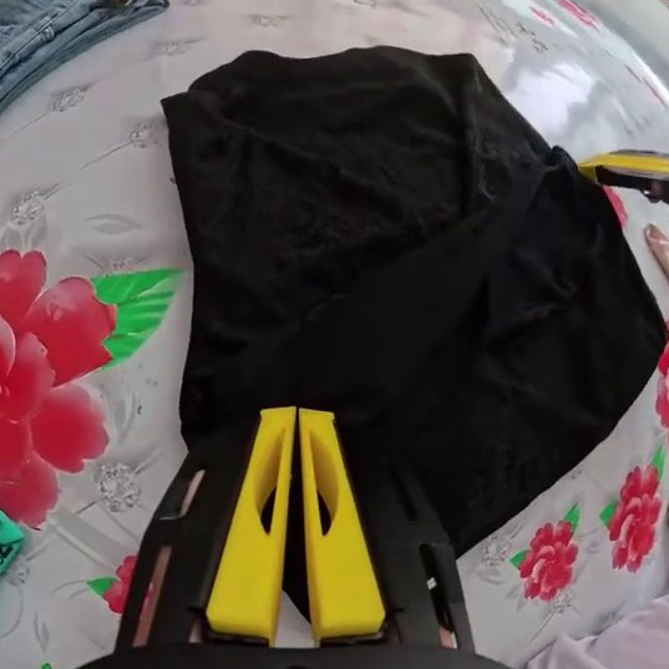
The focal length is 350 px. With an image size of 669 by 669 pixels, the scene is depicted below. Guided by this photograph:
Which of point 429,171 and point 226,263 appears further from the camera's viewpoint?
point 429,171

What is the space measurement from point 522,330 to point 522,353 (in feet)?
0.069

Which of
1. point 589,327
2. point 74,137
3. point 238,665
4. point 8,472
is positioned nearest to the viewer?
point 238,665

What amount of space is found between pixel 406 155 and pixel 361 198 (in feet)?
0.278

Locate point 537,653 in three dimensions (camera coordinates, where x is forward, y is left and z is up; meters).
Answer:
(0.230, -0.233, -0.319)

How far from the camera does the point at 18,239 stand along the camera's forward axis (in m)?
0.221

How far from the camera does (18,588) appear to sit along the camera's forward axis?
5.87 inches

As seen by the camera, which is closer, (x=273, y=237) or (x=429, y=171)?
(x=273, y=237)

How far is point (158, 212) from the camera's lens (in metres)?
0.256

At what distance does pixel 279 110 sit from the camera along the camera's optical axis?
0.975 ft

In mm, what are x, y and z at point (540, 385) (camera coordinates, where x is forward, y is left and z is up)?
(291, -190, -39)

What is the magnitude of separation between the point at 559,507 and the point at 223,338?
0.350 meters

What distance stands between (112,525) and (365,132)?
15.73 inches

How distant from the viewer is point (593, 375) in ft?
1.014

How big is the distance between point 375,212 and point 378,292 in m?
0.077

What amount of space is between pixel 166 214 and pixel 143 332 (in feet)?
0.323

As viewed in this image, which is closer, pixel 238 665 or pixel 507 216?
pixel 238 665

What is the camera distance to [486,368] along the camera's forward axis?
0.279 metres

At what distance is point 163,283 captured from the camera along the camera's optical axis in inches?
9.55

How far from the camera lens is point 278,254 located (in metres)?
0.252

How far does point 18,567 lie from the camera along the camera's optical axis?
0.156 meters

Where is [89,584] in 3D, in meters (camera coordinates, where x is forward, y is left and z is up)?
(0.170, 0.182, -0.176)

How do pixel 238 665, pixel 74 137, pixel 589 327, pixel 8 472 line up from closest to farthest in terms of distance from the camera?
pixel 238 665 < pixel 8 472 < pixel 74 137 < pixel 589 327
